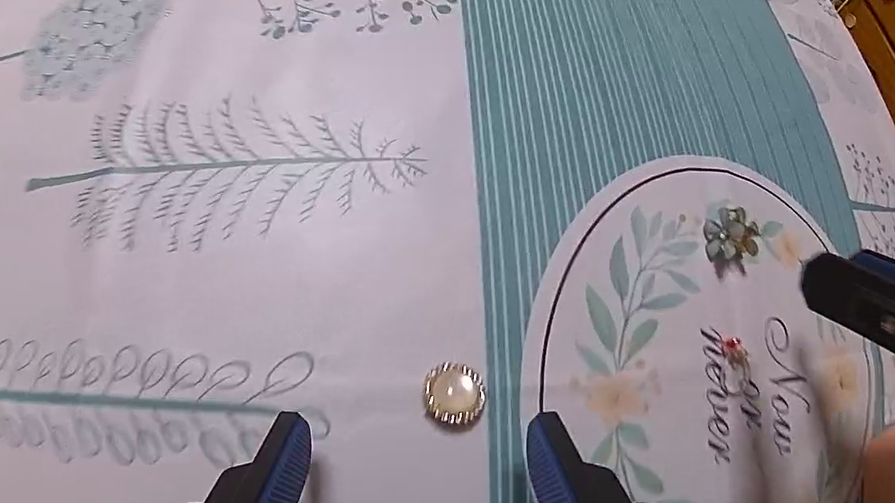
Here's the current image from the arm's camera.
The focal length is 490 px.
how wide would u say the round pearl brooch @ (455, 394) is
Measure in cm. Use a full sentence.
The real width of the round pearl brooch @ (455, 394) is roughly 2.0 centimeters.
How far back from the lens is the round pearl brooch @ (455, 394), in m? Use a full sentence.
The range from the camera to the round pearl brooch @ (455, 394) is 0.152 meters.
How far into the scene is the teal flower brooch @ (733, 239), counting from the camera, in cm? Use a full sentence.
The estimated depth of the teal flower brooch @ (733, 239) from the camera is 18.1 centimeters.
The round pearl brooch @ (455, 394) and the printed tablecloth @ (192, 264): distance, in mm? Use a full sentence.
Between the round pearl brooch @ (455, 394) and the printed tablecloth @ (192, 264), the distance is 96 millimeters.
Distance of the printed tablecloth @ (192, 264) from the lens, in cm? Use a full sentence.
The range from the camera to the printed tablecloth @ (192, 264) is 15.3 centimeters.
